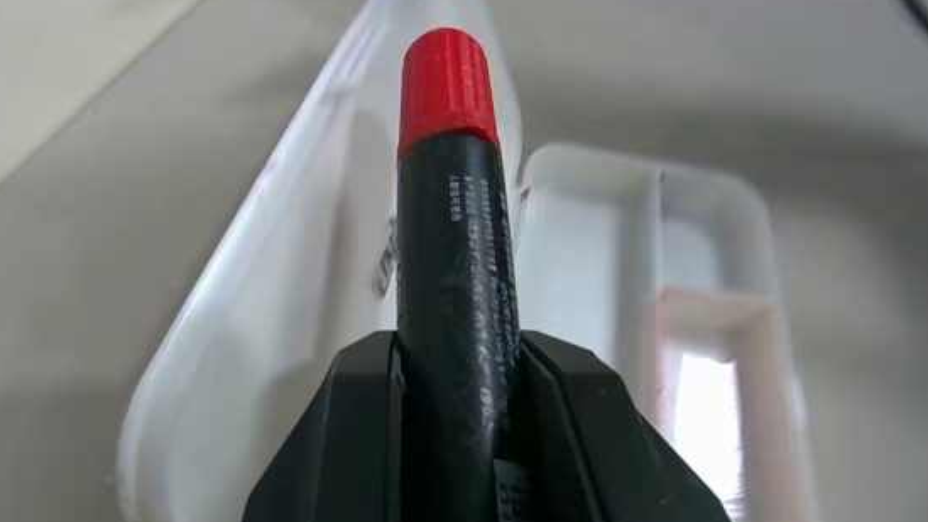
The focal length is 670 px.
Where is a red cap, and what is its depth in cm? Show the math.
Position in the image: (447, 80)
Opposite edges: (401, 96), (491, 87)
Apparent size = sqrt((491 - 401)^2 + (96 - 87)^2) = 90 px
Real size ≈ 1.6 cm
Depth = focal length * real size / apparent size = 670 * 1.6 / 90 = 11.9 cm
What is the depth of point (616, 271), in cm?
24.2
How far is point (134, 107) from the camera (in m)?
0.306
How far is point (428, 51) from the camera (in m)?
0.125
